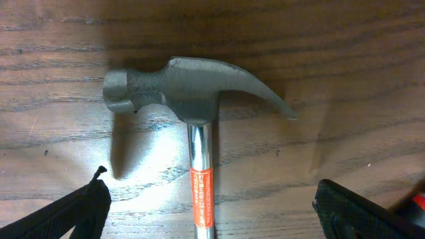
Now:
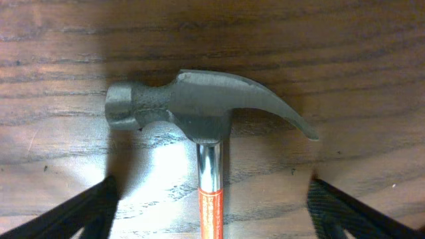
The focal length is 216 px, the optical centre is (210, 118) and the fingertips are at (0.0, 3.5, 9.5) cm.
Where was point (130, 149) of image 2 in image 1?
[126, 133]
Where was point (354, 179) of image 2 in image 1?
[333, 159]
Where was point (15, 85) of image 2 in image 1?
[17, 73]
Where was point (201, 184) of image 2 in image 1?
[192, 163]
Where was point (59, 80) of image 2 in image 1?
[59, 68]
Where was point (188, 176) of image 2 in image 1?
[180, 158]
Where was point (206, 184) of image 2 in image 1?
[196, 163]
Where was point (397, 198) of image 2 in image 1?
[372, 177]
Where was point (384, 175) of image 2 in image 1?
[359, 155]
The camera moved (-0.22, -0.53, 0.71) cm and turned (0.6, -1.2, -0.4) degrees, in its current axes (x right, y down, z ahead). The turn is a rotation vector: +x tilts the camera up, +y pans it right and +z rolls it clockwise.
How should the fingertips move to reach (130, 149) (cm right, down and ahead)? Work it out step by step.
Same point in image 1: (126, 133)
Lens distortion: small
Without the rotation = (126, 133) rotated by (-0.6, 1.2, 0.4) degrees = (131, 135)
Parallax in y = 135 - 149 = -14 px
Pixels from centre = 135 - 118 = 17 px
Depth = (focal length × move down - pixels from centre × move ahead) / parallax = (216 × (-0.53) - 17 × 0.71) / (-14) = (-114.48 - 12.07) / (-14) = -126.55 / (-14) = 9.0 cm
Right of the camera = (x - centre x) × depth / focal length = (130 - 210) × 9.0 / 216 = -3.3 cm
Down from the camera = (y - centre y) × depth / focal length = (149 - 118) × 9.0 / 216 = 1.3 cm
Offset = (right, down, depth) - fingertips = (-3.3, 1.3, 9.0) - (0.0, 3.5, 9.5) = (-3.3, -2.2, -0.5) cm
Is that point where the fingertips would close? no
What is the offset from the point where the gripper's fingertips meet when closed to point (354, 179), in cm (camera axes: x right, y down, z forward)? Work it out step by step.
Same point in image 1: (333, 159)
Lens distortion: small
Without the rotation = (333, 159) rotated by (-0.6, 1.2, 0.4) degrees = (339, 163)
Parallax in y = 163 - 179 = -16 px
Pixels from centre = 163 - 118 = 45 px
Depth = (focal length × move down - pixels from centre × move ahead) / parallax = (216 × (-0.53) - 45 × 0.71) / (-16) = (-114.48 - 31.95) / (-16) = -146.43 / (-16) = 9.2 cm
Right of the camera = (x - centre x) × depth / focal length = (354 - 210) × 9.2 / 216 = 6.1 cm
Down from the camera = (y - centre y) × depth / focal length = (179 - 118) × 9.2 / 216 = 2.6 cm
Offset = (right, down, depth) - fingertips = (6.1, 2.6, 9.2) - (0.0, 3.5, 9.5) = (6.1, -0.9, -0.3) cm
Is that point where the fingertips would close? no
